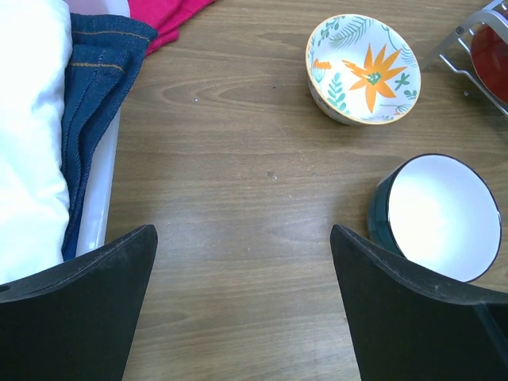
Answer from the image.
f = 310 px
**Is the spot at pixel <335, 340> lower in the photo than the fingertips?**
yes

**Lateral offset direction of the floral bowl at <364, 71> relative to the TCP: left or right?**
right

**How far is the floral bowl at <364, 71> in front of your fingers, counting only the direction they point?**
24.4 centimeters

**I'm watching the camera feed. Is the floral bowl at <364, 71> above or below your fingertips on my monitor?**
above

